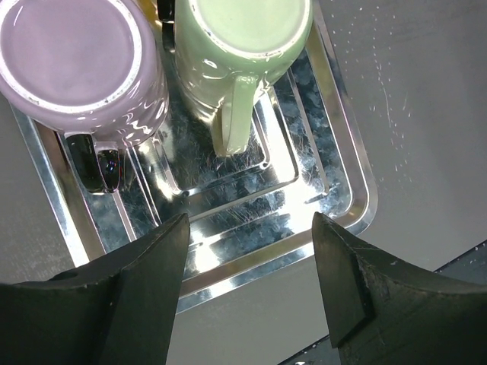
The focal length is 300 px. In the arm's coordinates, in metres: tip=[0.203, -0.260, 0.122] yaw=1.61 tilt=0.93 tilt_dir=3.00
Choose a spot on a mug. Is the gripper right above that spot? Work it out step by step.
Mug: at (81, 70)
Where the gripper would land: (221, 210)
Offset right in the image: about -0.084 m
Offset up in the image: about 0.077 m
Image right, in the arm's axes = (cos(yaw), sin(yaw)) = (cos(1.61), sin(1.61)) = (-0.039, 0.999)
Image up, in the arm's axes = (-sin(yaw), cos(yaw)) = (-0.999, -0.039)
Move = offset right * image right + offset up * image up = -0.084 * (-0.039, 0.999) + 0.077 * (-0.999, -0.039) = (-0.074, -0.087) m
Goal = tip + move = (0.203, -0.260) + (-0.074, -0.087) = (0.129, -0.347) m
Length of the move = sqrt((-0.074)^2 + (-0.087)^2) = 0.114 m
Lined up (within 0.02 m)? 0.114 >= 0.02, so no
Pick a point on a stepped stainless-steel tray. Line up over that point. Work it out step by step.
Stepped stainless-steel tray: at (251, 201)
Where the gripper would land: (221, 210)
Offset right in the image: about 0.026 m
Offset up in the image: about 0.007 m
Image right, in the arm's axes = (cos(yaw), sin(yaw)) = (cos(1.61), sin(1.61)) = (-0.039, 0.999)
Image up, in the arm's axes = (-sin(yaw), cos(yaw)) = (-0.999, -0.039)
Move = offset right * image right + offset up * image up = 0.026 * (-0.039, 0.999) + 0.007 * (-0.999, -0.039) = (-0.008, 0.026) m
Goal = tip + move = (0.203, -0.260) + (-0.008, 0.026) = (0.195, -0.234) m
Length of the move = sqrt((-0.008)^2 + 0.026^2) = 0.027 m
Lined up before moving (within 0.02 m)? 0.027 >= 0.02, so no
